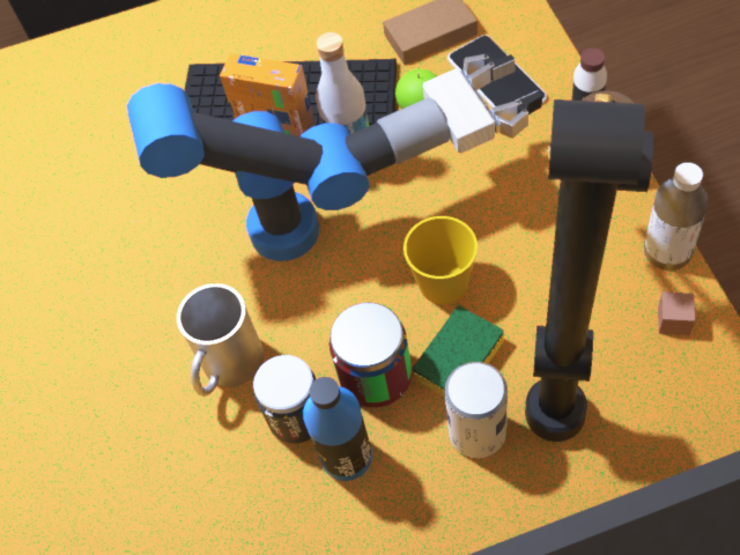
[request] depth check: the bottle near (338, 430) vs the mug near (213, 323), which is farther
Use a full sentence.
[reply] Of the bottle near (338, 430) and the mug near (213, 323), the camera is farther from the mug.
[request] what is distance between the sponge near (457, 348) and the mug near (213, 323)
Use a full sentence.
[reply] Measured point to point, the sponge near (457, 348) and the mug near (213, 323) are 0.30 m apart.
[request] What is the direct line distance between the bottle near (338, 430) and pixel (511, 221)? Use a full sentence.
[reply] The estimated distance from pixel (511, 221) to the bottle near (338, 430) is 0.41 m.
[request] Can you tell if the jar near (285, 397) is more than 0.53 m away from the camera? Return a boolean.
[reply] true
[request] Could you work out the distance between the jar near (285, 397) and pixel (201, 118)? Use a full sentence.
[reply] The real-world distance between the jar near (285, 397) and pixel (201, 118) is approximately 0.32 m.
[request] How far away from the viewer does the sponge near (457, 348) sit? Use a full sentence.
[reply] Relative to the camera, the sponge near (457, 348) sits at a depth of 1.22 m.
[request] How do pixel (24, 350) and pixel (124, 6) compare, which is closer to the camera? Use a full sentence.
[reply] In the depth comparison of pixel (24, 350) and pixel (124, 6), the closer one is pixel (24, 350).
